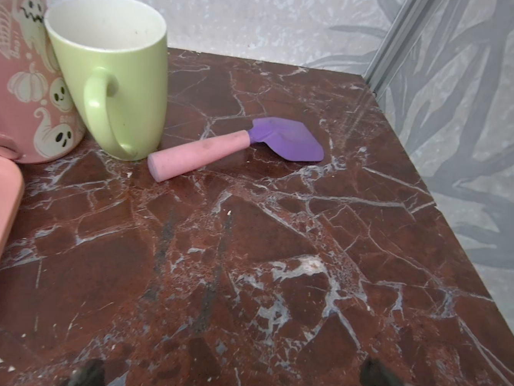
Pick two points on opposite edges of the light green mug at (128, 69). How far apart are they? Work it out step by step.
Physical size ≈ 7.6 cm
Opposite edges: (69, 90), (167, 56)
Size in pixels = √((167 - 69)² + (90 - 56)²) = 104 px
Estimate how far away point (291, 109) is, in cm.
35.0
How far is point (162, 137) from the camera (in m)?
0.283
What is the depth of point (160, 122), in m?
0.240
